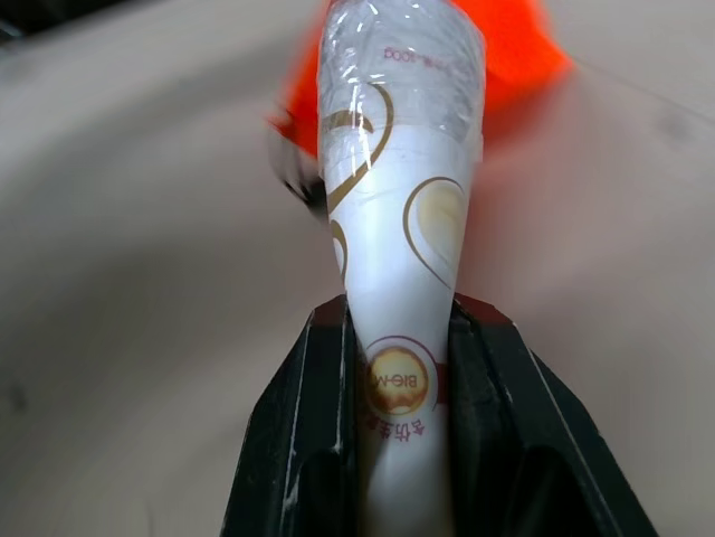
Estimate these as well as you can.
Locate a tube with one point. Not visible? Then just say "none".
(398,224)
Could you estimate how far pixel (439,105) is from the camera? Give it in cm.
8.8
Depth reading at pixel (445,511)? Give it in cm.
6.5
